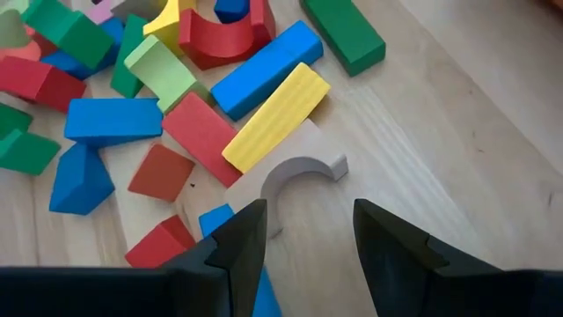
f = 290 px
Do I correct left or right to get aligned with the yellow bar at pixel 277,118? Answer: Left
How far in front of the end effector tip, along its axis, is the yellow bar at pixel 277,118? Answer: 2.6 in
